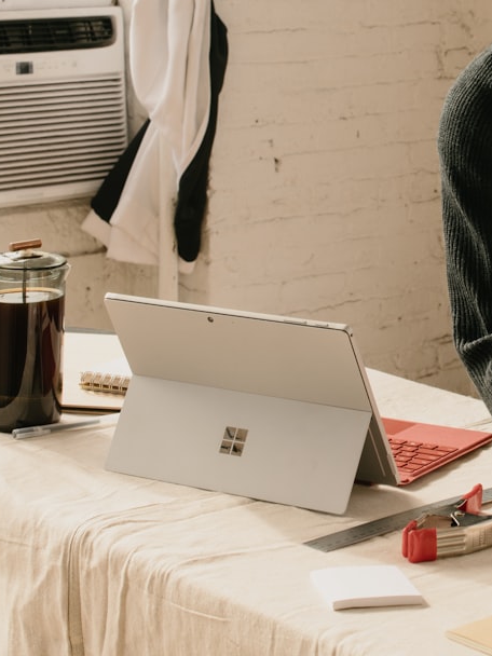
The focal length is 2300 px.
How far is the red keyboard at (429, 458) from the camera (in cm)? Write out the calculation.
Edges: (391, 444), (460, 455)
Physical span ~ 7.8 cm
Span in pixels = sqrt((460 - 391)**2 + (455 - 444)**2) = 70 px
Depth = focal length * physical span / span in pixels = 2300 * 7.8 / 70 = 256.3 cm
